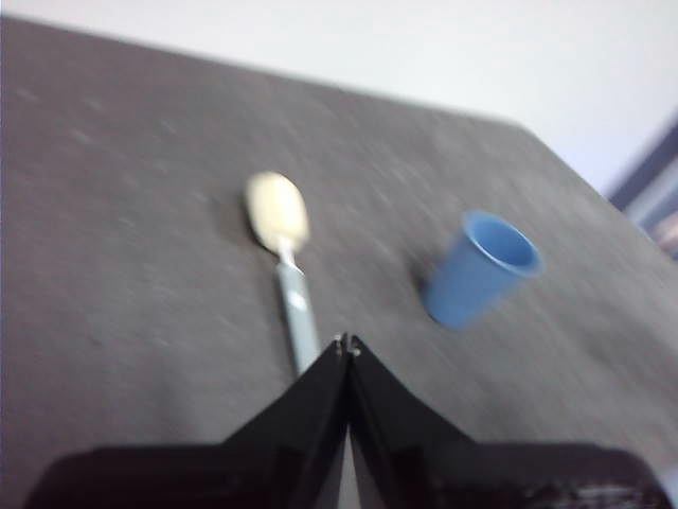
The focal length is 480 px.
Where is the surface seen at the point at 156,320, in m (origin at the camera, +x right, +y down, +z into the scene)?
(-0.149, 0.051, 0.378)

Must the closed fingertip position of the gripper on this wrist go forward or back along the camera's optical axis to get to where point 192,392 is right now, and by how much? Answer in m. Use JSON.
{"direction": "forward", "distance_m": 0.213}

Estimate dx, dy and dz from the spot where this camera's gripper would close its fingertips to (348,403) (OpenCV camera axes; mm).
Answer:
(0, 8, -18)

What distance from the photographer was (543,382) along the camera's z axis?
514mm

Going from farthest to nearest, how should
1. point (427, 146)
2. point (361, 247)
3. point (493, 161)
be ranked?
point (493, 161) > point (427, 146) > point (361, 247)

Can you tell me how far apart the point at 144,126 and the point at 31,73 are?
13.6 centimetres

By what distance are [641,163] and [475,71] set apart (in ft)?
2.686

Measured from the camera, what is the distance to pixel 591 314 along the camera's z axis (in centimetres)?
66.1

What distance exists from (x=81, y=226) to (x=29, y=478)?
0.216 metres

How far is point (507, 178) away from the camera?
906mm

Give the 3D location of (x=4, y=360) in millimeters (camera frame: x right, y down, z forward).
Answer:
(-221, 68, 311)

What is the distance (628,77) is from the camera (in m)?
1.191

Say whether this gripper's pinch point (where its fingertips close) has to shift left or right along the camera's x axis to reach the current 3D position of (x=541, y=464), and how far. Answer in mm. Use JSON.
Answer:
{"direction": "right", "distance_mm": 22}

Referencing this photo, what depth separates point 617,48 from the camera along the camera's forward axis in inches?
43.47

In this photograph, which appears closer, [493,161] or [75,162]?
[75,162]

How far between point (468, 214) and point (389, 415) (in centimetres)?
67.5

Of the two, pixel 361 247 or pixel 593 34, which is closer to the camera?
pixel 361 247

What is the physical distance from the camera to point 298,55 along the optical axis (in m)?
0.827

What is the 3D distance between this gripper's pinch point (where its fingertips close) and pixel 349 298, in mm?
355

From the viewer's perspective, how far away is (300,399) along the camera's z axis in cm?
9.4

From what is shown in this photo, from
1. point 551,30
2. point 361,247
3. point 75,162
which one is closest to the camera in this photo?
point 75,162

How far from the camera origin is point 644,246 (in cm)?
93.0

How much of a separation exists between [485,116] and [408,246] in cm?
64.3

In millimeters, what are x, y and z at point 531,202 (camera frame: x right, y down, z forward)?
(330, -96, 866)

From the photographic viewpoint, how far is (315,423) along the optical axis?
8.6cm

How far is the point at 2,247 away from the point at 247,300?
191 millimetres

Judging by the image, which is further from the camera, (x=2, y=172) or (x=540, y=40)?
(x=540, y=40)
